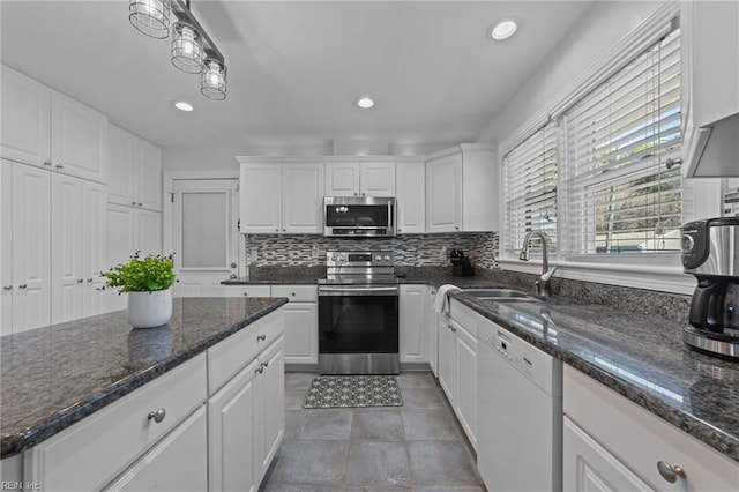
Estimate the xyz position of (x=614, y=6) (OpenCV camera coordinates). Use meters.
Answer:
(1.18, -1.15, 1.45)

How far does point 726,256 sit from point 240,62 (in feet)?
8.38

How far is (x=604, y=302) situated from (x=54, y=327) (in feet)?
7.59

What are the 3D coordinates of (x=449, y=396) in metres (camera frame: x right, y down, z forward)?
(0.57, 1.08, 2.15)

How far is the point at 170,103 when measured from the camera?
2654 millimetres

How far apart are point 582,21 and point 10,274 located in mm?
4002

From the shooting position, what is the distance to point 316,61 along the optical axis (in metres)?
2.07

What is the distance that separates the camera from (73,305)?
256cm

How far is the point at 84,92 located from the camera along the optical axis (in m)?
2.46

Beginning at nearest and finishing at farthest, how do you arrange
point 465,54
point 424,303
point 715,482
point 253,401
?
1. point 715,482
2. point 253,401
3. point 465,54
4. point 424,303

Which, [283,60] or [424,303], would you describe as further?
[424,303]

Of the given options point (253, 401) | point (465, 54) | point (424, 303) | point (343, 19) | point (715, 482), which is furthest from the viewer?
point (424, 303)

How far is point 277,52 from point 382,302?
2147mm

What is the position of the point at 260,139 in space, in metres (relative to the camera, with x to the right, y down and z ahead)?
(-1.26, -1.23, 3.49)

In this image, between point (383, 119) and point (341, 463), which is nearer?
point (341, 463)

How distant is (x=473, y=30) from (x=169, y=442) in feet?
7.65

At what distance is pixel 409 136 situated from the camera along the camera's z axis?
339cm

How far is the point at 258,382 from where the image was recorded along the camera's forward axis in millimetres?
1371

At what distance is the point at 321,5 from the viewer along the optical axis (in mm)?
1592

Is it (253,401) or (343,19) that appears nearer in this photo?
(253,401)

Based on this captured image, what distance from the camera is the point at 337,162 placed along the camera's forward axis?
3307 mm

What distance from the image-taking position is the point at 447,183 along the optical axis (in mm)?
3143

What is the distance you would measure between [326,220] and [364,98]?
1250 mm
